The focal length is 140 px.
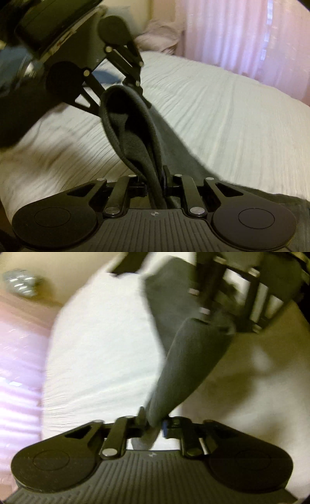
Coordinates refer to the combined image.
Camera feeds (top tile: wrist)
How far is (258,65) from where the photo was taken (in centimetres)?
106.9

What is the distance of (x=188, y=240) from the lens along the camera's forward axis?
0.135 ft

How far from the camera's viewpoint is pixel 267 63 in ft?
3.275

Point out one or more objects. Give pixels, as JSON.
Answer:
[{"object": "trousers", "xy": [135, 135]}, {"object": "white ribbed bedspread", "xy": [222, 108]}, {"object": "blue garment", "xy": [105, 76]}]

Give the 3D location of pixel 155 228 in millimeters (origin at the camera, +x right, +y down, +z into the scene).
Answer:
(1, 35, 48)

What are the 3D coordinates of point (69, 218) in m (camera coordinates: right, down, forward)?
(-0.036, 0.035, 0.047)

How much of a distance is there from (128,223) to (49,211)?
0.127 ft

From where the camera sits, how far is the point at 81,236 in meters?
0.039

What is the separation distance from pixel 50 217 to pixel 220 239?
2.78 inches

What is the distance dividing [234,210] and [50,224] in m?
0.081

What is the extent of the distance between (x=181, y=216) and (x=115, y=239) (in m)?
0.029

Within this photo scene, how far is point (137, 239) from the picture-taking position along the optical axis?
42 mm

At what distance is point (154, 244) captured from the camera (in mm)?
40

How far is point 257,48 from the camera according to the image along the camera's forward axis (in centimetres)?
96.7

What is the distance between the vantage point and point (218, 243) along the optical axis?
1.47 inches
